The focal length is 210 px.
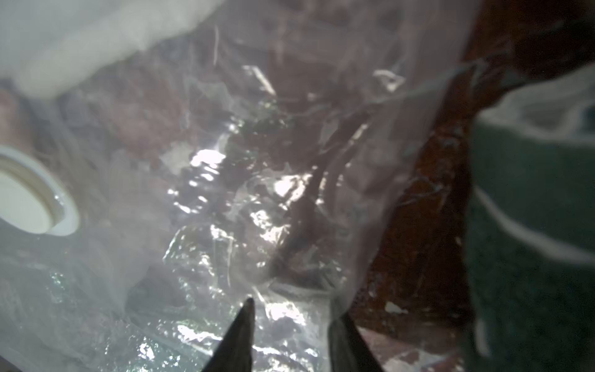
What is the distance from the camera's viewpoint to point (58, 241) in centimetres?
16.7

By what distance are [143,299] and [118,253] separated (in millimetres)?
35

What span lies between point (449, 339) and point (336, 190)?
7.4cm

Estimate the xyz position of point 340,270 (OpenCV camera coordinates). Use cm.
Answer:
(2.2, 3.5, 9.4)

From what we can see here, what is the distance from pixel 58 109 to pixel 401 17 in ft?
0.612

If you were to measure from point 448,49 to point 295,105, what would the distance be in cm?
5.1

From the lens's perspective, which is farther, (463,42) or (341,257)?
(341,257)

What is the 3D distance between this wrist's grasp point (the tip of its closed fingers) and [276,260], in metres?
0.021

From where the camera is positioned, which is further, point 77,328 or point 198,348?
point 77,328

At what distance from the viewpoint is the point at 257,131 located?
9.0 cm

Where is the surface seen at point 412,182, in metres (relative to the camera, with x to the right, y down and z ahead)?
(0.044, -0.001, 0.076)

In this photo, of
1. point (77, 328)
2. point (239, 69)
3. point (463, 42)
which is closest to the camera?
point (463, 42)

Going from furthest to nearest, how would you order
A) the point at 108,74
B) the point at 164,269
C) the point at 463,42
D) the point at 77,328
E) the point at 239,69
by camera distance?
1. the point at 77,328
2. the point at 164,269
3. the point at 108,74
4. the point at 239,69
5. the point at 463,42

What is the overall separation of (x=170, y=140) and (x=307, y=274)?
9.3 cm

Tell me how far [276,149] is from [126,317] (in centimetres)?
18.1

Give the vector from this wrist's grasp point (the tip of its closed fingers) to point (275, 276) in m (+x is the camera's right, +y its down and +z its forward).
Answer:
(-0.009, -0.008, 0.012)

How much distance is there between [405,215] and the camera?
79 mm

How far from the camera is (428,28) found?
0.210ft

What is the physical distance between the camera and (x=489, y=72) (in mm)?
62

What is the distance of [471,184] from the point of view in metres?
0.070

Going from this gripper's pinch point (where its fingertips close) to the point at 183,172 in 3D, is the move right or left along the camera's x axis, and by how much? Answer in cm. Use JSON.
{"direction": "left", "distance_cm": 5.7}

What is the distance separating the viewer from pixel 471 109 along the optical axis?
2.57 inches

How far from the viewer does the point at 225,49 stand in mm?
85

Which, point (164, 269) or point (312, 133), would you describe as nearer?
point (312, 133)

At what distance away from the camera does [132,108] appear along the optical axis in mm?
108

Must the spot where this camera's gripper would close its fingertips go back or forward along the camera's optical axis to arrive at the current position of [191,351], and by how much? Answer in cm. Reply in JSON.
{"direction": "forward", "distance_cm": 5.1}

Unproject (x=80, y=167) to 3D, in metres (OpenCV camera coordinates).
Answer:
(-0.136, -0.012, 0.133)
